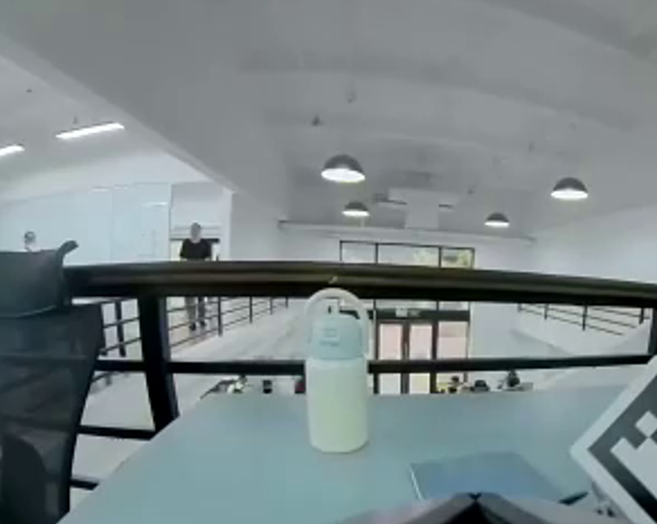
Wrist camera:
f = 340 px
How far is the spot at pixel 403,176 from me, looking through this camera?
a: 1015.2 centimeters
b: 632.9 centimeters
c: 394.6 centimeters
b
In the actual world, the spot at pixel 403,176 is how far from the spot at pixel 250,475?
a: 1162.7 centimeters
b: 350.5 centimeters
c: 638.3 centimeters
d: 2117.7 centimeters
c
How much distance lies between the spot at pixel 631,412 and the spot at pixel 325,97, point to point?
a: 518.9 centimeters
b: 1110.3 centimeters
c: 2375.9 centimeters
a
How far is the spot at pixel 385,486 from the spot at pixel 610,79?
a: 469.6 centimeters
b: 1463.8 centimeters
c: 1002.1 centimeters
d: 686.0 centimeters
a
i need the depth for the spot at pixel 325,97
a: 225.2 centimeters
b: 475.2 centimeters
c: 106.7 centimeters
b
